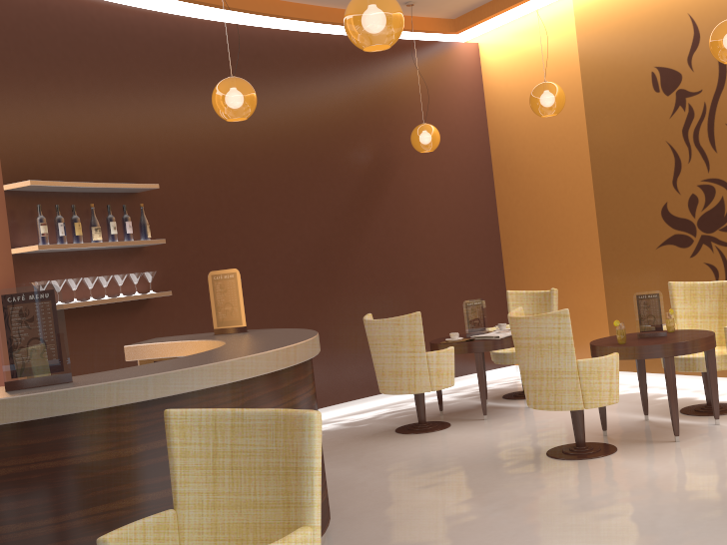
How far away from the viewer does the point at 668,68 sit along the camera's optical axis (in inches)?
309

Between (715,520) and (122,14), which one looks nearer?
(715,520)

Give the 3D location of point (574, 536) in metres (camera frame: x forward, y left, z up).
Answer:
(4.31, -1.04, -1.30)

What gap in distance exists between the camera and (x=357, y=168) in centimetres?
908

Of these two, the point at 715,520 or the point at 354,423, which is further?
the point at 354,423

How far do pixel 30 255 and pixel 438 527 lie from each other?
3.55 metres

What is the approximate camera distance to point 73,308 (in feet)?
21.9

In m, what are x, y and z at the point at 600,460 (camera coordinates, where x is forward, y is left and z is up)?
(5.72, -1.54, -1.23)

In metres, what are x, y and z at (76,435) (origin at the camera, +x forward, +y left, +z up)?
(3.51, 1.13, -0.64)

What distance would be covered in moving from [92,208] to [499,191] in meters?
4.86

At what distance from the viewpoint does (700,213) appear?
7707 mm

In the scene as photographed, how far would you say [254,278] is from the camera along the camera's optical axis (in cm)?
820

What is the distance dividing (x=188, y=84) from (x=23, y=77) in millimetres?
1653

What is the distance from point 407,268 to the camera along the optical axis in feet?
30.8

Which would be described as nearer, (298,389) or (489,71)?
(298,389)

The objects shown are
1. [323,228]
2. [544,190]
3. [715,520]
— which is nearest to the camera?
[715,520]

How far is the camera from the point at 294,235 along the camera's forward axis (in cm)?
855

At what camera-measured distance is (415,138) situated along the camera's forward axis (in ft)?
28.9

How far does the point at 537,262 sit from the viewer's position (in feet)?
31.4

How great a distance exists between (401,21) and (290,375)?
5.95 ft

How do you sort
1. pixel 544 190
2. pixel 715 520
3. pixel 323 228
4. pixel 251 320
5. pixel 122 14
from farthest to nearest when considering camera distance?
pixel 544 190, pixel 323 228, pixel 251 320, pixel 122 14, pixel 715 520

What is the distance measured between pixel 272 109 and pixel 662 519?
548cm

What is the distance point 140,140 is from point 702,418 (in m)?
4.98
